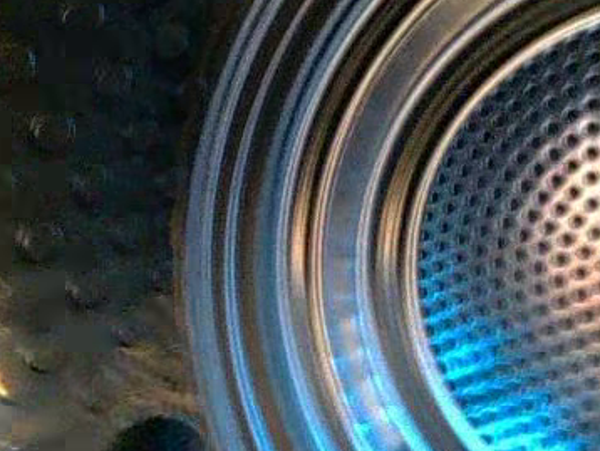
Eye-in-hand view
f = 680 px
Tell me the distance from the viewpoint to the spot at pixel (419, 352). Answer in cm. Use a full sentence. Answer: The estimated depth of the spot at pixel (419, 352) from the camera is 45.1 cm.
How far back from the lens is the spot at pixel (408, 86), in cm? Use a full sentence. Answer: The spot at pixel (408, 86) appears at a camera distance of 41.8 cm.
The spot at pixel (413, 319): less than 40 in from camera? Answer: yes
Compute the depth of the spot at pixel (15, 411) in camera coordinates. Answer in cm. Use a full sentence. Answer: The distance from the camera to the spot at pixel (15, 411) is 31.4 cm.
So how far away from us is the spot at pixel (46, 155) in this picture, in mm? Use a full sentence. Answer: Along the camera's viewing axis, the spot at pixel (46, 155) is 339 mm out.
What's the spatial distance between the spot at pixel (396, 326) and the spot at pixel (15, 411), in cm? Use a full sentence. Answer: Measured point to point, the spot at pixel (396, 326) and the spot at pixel (15, 411) are 24.0 cm apart.
